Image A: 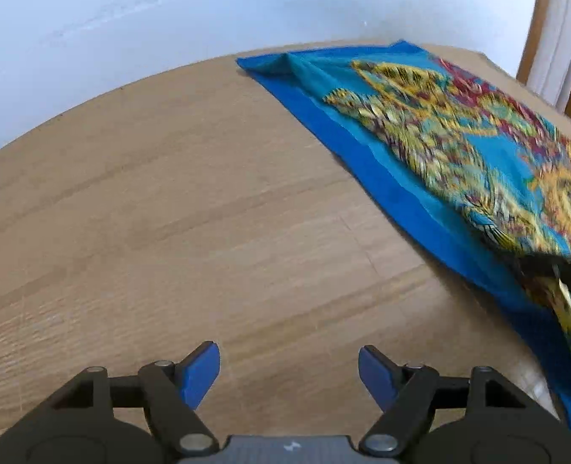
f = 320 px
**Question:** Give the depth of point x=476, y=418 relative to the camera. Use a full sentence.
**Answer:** Looking through the camera, point x=476, y=418 is about 5.5 cm away.

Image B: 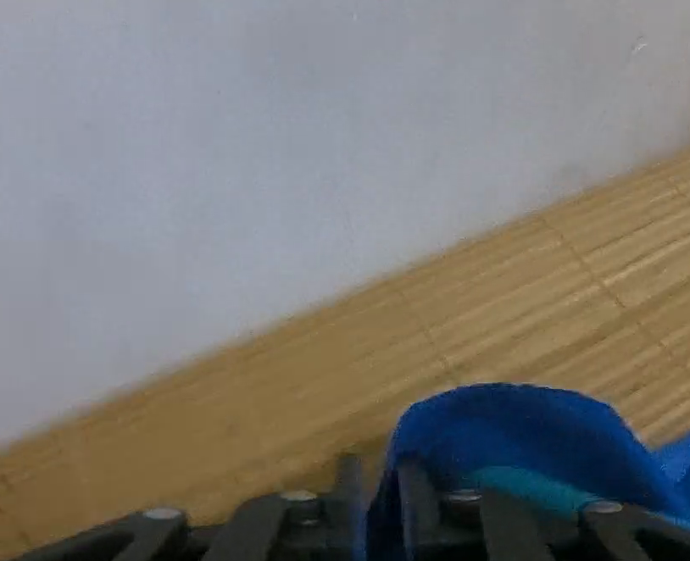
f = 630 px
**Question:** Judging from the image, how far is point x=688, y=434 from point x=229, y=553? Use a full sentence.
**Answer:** distance from point x=688, y=434 to point x=229, y=553 is roughly 18.0 cm

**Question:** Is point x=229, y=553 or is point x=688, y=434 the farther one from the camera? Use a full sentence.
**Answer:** Of point x=229, y=553 and point x=688, y=434, the one farther from the camera is point x=688, y=434.

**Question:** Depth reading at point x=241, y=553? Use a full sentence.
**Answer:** Point x=241, y=553 sits 7.9 cm from the camera.

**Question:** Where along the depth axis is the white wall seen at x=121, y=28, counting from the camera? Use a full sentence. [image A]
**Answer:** The distance between the lens and the white wall seen at x=121, y=28 is 47.3 cm.

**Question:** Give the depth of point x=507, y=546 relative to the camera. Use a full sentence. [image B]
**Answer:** Point x=507, y=546 has a depth from the camera of 7.9 cm.

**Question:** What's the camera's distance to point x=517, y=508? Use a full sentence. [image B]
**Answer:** Relative to the camera, point x=517, y=508 sits at a depth of 9.3 cm.

